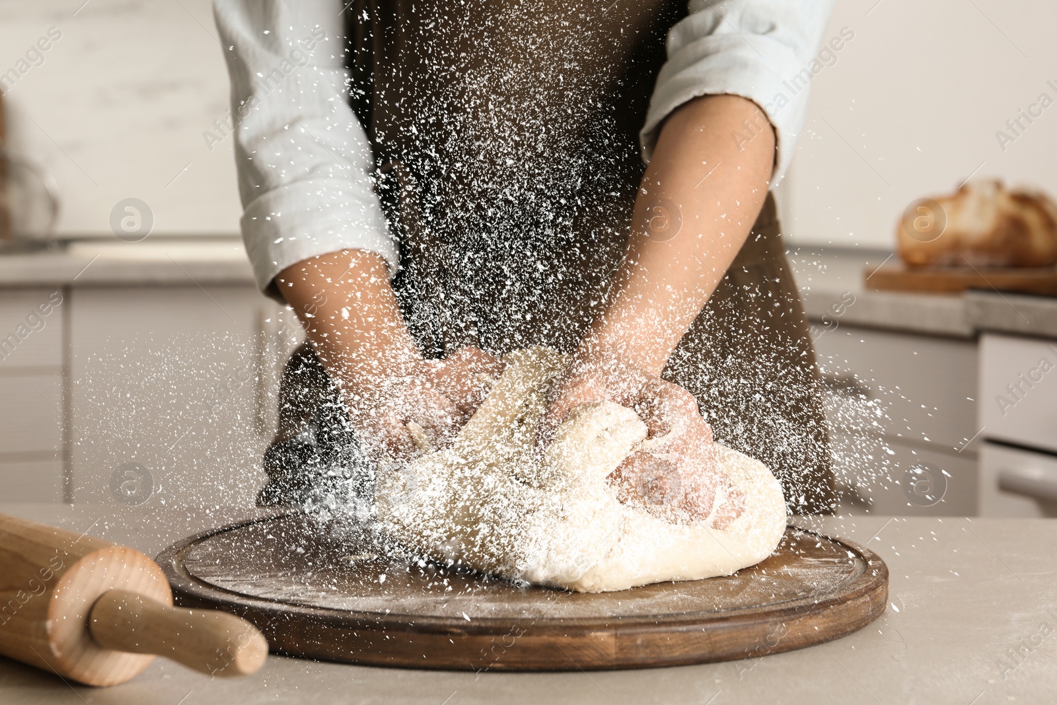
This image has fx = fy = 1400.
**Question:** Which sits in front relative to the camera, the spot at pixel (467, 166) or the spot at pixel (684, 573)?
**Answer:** the spot at pixel (684, 573)

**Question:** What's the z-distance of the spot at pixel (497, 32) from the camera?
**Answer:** 109.9 centimeters

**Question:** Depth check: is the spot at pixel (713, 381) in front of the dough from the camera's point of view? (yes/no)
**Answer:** no

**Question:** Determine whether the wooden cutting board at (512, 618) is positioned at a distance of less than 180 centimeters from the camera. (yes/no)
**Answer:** yes

